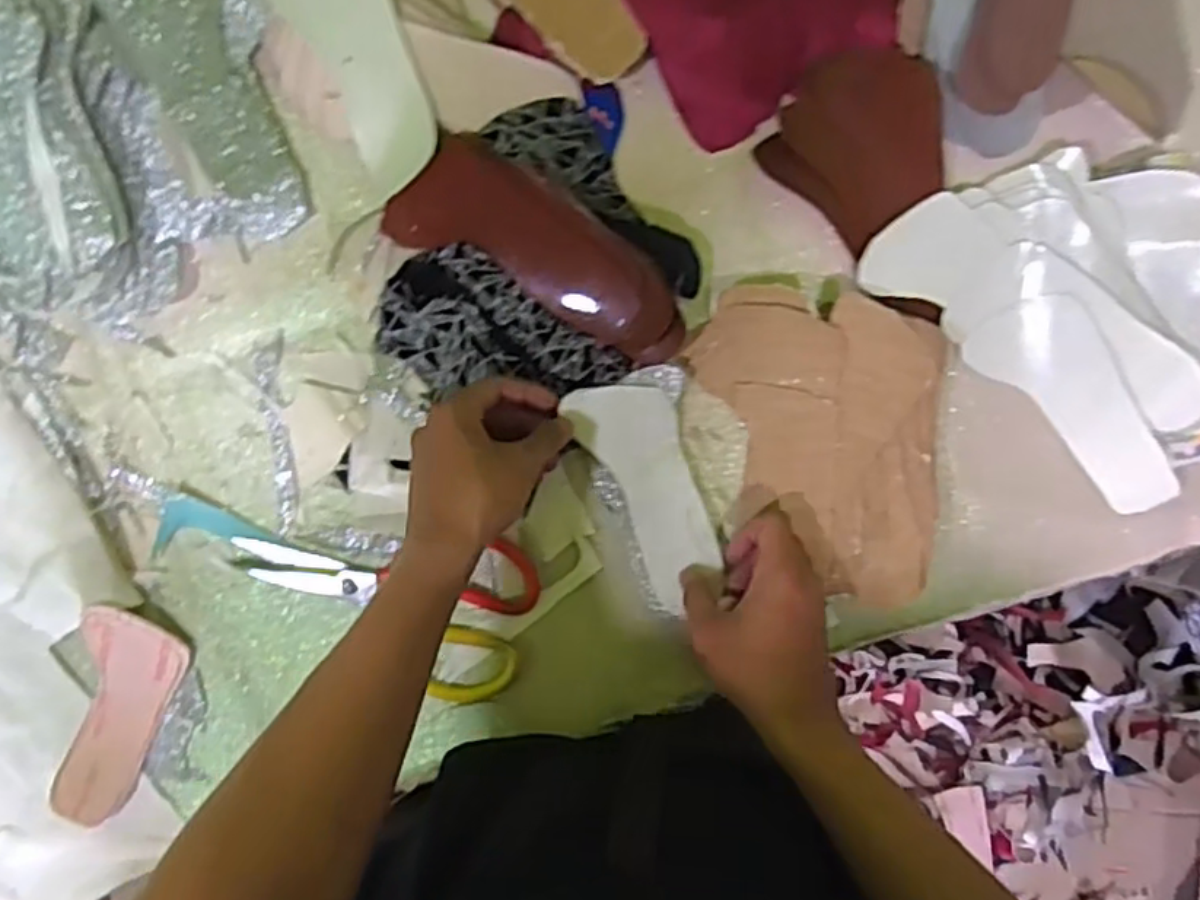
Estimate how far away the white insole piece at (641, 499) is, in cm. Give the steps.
Opposite edges: (616, 385), (680, 622)
Physical span ≈ 16.6 cm
Apparent span = √((680 − 616)² + (622 − 385)²) = 245 px
Focal length ≈ 860 px
Distance = focal length × physical span ÷ apparent span = 860 × 16.6 ÷ 245 = 58.3 cm
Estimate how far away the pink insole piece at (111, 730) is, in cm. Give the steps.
Opposite edges: (145, 617), (58, 817)
Physical span ≈ 15.5 cm
Apparent span = √((145 − 58)² + (817 − 617)²) = 218 px
Distance = focal length × physical span ÷ apparent span = 860 × 15.5 ÷ 218 = 61.1 cm
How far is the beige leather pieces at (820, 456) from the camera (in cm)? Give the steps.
Opposite edges: (850, 288), (850, 600)
Physical span ≈ 20.7 cm
Apparent span = 600 − 288 = 312 px
Distance = focal length × physical span ÷ apparent span = 860 × 20.7 ÷ 312 = 57.1 cm
